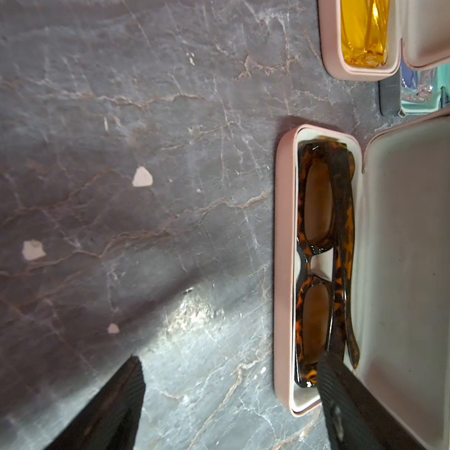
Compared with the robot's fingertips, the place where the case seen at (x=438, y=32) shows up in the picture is higher.
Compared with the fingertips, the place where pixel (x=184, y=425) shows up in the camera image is lower.
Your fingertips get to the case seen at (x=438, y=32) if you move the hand 0.14 m to the right, 0.12 m up and 0.14 m forward.
